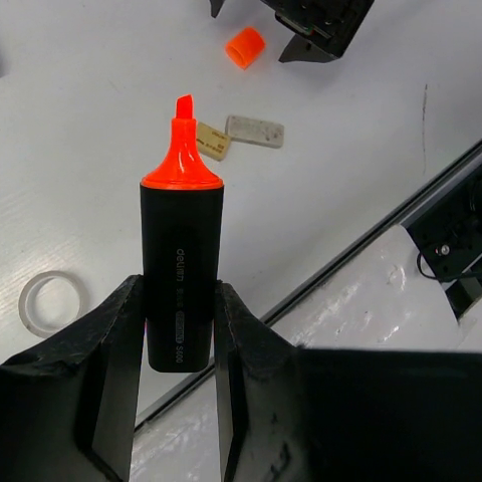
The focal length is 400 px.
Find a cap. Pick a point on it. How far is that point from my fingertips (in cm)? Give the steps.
Where the fingertips would meet: pixel (179, 288), depth: about 14.9 cm
Cap: pixel (243, 49), depth: about 36.5 cm
Ahead = object depth - fingertip depth = 36.5 - 14.9 = 21.6 cm
Right of the fingertips: about 5.0 cm
Down from the fingertips: about -19.8 cm
Straight-line distance = sqrt(ahead^2 + right^2 + down^2) = sqrt(21.6^2 + 5.0^2 + (-19.8)^2) = 29.7 cm
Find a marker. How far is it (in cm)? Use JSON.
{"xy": [181, 195], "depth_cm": 12.5}
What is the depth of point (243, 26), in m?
0.377
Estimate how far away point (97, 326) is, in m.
0.095
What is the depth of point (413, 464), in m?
0.029
